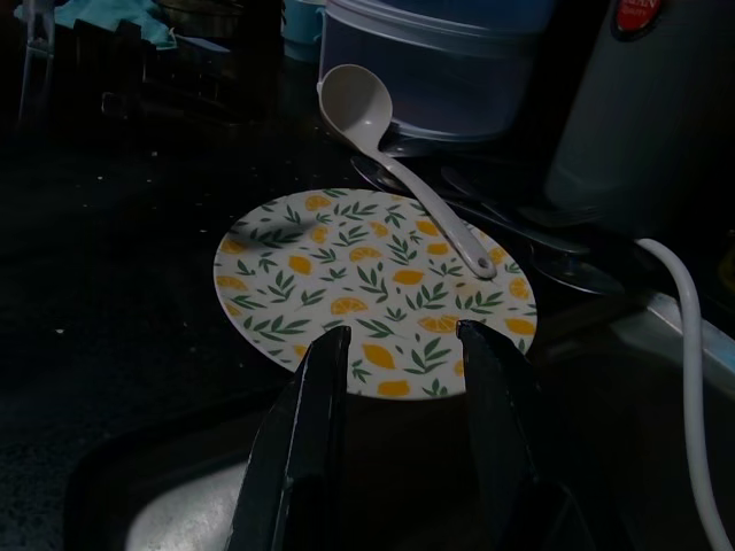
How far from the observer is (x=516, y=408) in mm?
77

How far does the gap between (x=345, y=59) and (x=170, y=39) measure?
299mm

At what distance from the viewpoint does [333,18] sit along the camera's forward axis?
45.8 centimetres

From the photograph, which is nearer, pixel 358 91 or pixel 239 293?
pixel 239 293

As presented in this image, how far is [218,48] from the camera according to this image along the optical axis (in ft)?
2.219

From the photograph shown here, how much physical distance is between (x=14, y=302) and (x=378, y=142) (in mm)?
321

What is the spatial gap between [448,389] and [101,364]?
0.166 m

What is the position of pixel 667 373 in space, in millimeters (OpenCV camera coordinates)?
(215, 78, 326)

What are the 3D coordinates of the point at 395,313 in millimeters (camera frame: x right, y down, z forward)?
(17, 29, 273)

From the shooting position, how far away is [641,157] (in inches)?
13.62

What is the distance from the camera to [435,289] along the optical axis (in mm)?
293

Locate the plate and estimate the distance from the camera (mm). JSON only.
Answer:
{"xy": [374, 293], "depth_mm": 286}

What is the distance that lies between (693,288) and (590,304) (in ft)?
0.254

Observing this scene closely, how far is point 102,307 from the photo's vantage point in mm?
244

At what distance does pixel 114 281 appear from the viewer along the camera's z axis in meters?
0.261

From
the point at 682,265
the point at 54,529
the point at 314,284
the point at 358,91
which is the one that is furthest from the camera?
the point at 358,91

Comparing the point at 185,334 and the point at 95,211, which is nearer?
the point at 185,334

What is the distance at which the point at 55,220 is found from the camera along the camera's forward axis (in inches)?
11.61
